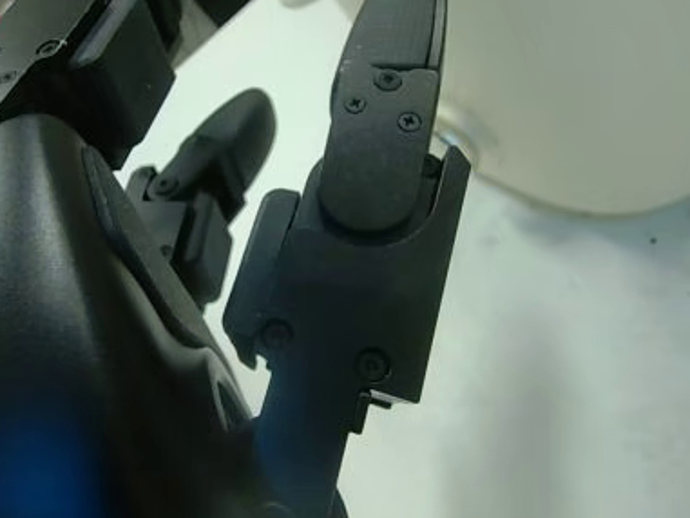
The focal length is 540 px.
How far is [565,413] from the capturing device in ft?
0.579

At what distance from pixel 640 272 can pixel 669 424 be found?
1.97 inches

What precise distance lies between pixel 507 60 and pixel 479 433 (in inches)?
4.59

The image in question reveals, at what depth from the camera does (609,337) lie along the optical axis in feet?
0.599

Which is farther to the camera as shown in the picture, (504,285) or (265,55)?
(265,55)

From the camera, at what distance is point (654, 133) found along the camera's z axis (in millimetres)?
171

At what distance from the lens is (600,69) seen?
159mm

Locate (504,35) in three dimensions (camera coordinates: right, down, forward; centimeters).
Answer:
(4.2, -6.0, 15.4)

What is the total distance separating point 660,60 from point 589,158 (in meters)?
0.032

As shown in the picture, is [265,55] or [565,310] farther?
[265,55]

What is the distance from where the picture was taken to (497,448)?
18.1cm

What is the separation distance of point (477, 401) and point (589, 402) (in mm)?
34

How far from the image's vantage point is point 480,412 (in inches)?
7.55

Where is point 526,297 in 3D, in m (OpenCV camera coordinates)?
(0.064, 0.014, 0.207)

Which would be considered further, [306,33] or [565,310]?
[306,33]

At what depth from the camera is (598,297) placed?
7.55 inches

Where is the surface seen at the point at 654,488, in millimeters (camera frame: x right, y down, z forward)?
(79, 59, 153)

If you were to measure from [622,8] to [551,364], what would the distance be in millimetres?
105

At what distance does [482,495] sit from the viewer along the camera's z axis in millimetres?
176

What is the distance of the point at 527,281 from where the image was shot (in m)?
0.210

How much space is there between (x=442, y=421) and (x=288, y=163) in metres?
0.221
